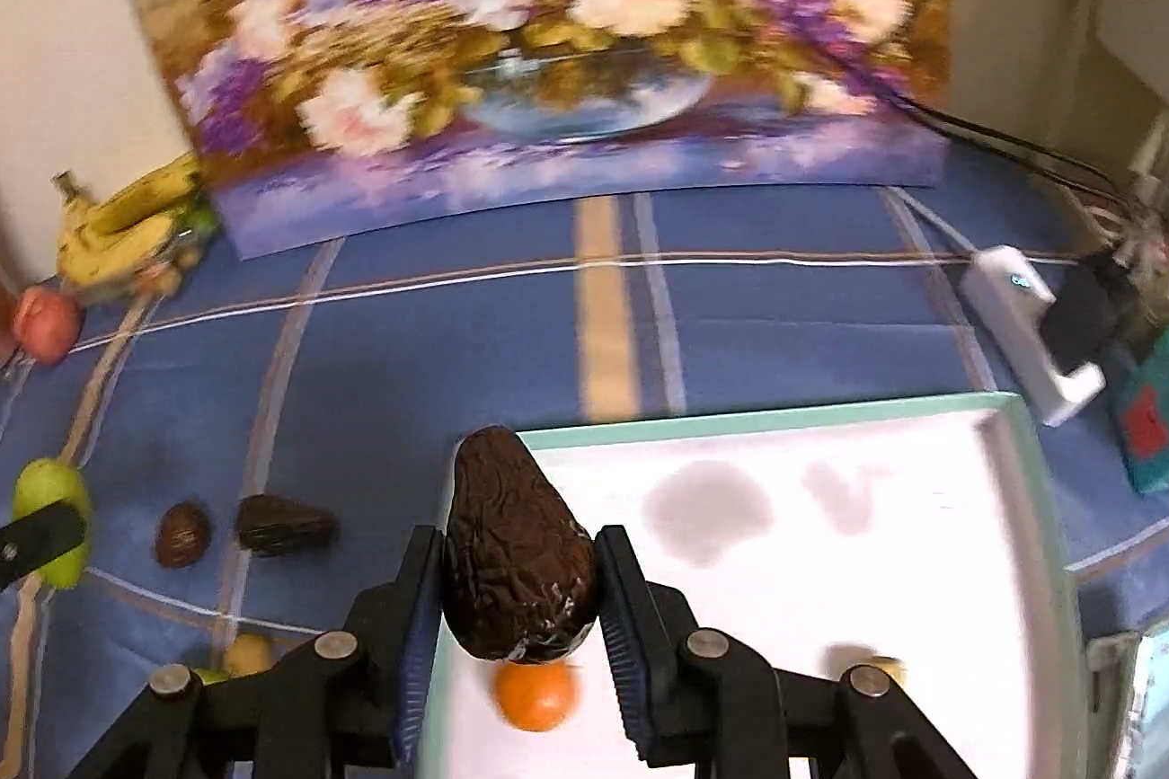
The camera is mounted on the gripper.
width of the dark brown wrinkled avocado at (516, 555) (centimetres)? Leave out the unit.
3.1
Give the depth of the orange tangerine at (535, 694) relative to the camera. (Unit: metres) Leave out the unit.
0.187
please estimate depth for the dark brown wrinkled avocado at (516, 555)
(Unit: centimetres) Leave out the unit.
10.6
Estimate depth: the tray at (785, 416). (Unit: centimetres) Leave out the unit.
22.4
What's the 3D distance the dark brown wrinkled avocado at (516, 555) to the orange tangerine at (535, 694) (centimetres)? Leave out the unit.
11.4
